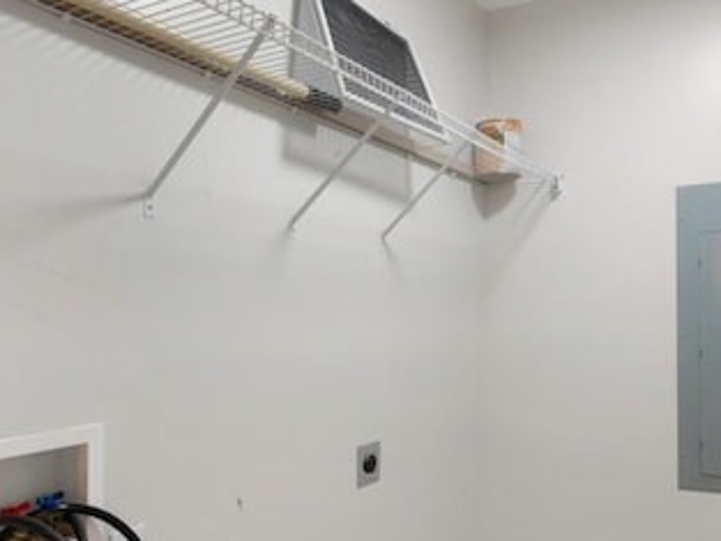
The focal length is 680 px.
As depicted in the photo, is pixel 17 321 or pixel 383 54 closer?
pixel 17 321

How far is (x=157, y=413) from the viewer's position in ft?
4.51

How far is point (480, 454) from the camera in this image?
2.57 m

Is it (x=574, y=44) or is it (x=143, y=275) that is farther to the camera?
(x=574, y=44)

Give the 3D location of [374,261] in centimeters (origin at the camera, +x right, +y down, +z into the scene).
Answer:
(5, -2, 203)

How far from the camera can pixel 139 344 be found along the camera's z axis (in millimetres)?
1353

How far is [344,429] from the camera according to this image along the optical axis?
6.12 feet

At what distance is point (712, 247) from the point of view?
2.17 metres

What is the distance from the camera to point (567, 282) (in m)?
2.45

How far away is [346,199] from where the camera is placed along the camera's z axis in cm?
192

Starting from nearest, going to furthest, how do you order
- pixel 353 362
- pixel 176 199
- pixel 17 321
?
pixel 17 321 < pixel 176 199 < pixel 353 362

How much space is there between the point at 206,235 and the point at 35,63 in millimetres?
432

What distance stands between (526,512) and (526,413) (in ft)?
1.25

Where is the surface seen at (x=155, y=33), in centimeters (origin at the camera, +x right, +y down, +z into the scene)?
(-36, -42, 135)

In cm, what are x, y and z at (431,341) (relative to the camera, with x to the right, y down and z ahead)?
(25, 25, 230)

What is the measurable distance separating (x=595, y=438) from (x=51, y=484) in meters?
1.80

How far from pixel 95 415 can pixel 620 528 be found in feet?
6.04

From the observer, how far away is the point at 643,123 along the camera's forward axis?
2354 mm

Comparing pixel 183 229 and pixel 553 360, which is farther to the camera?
pixel 553 360

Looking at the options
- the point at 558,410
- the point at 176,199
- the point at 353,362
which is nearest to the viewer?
the point at 176,199

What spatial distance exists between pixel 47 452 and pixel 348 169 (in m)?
1.06

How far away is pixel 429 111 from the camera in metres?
1.74

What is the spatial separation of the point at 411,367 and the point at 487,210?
80cm
